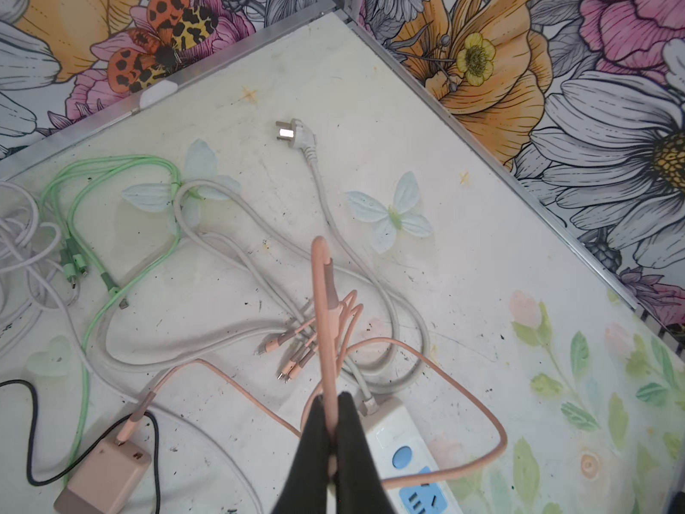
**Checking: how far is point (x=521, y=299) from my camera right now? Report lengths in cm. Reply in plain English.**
From the lens, point (x=521, y=299) is about 36.9 cm away.

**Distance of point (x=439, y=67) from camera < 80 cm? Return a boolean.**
True

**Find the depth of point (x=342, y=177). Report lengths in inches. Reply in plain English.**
The camera sees point (x=342, y=177) at a depth of 14.3 in.

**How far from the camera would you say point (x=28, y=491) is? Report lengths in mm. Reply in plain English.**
The camera is separated from point (x=28, y=491) by 226 mm.

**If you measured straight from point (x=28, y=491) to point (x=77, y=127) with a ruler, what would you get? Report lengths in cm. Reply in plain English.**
Point (x=28, y=491) and point (x=77, y=127) sit about 33.6 cm from each other.

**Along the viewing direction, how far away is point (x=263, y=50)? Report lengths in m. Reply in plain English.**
The camera sees point (x=263, y=50) at a depth of 0.393 m.

